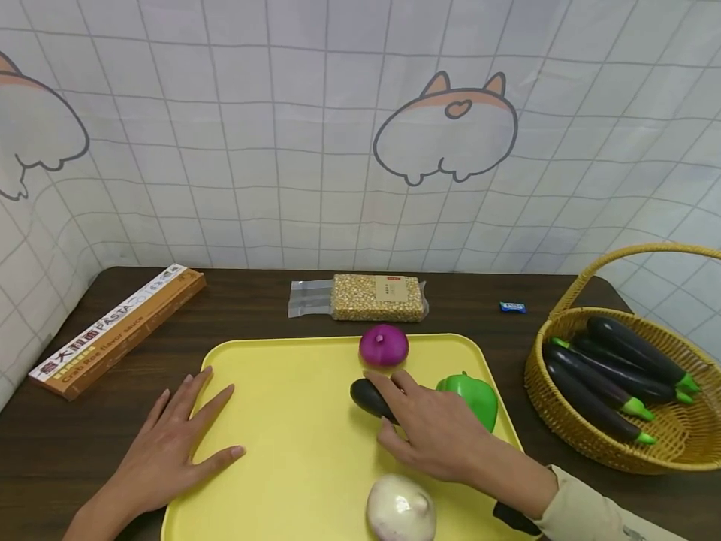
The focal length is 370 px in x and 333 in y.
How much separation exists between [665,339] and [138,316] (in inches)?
32.17

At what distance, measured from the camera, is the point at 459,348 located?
1.973 feet

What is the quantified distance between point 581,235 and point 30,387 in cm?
93.8

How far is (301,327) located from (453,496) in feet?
1.116

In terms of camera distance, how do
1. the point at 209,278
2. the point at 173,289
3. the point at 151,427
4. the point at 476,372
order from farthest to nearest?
the point at 209,278, the point at 173,289, the point at 476,372, the point at 151,427

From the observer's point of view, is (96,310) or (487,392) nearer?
(487,392)

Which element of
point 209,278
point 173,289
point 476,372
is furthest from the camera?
point 209,278

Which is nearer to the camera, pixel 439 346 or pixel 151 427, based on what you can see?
pixel 151 427

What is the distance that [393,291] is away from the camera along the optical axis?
0.661 m

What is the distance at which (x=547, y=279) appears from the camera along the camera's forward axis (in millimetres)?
756

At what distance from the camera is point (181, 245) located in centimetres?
68.2

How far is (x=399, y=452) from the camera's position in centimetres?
39.6

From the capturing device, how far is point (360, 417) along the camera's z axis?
504 millimetres

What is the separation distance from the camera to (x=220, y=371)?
0.545 meters

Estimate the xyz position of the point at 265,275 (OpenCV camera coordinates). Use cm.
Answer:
(-18.9, 1.1, 73.2)

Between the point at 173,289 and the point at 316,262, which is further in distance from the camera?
the point at 316,262

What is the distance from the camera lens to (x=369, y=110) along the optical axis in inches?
19.82

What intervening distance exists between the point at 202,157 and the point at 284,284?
0.286 meters

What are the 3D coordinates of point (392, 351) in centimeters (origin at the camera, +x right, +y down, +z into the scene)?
(4.6, 13.1, 54.7)

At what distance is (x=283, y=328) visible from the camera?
63.0cm

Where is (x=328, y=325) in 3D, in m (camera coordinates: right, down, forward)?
(-0.055, 0.106, 0.642)

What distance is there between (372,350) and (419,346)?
9.0 cm

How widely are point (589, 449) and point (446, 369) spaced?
204 millimetres
